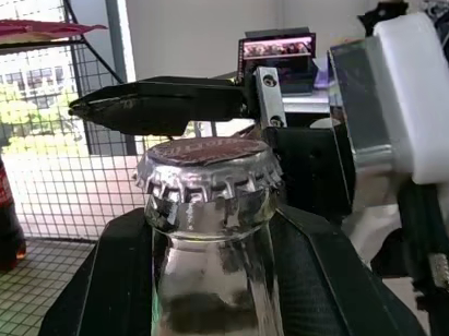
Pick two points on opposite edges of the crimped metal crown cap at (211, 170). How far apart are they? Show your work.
Physical span ≈ 2.9 cm
Edge pixels: (138, 170), (280, 170)
Span in pixels = 280 - 138 = 142 px
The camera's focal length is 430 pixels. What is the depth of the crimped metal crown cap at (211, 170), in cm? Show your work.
Depth = focal length * physical span / span in pixels = 430 * 2.9 / 142 = 8.8 cm
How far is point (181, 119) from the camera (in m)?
0.187
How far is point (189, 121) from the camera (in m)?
0.196
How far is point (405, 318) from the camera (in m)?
0.063
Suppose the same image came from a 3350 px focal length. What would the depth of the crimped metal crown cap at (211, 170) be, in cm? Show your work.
Depth = focal length * physical span / span in pixels = 3350 * 2.9 / 142 = 68.4 cm
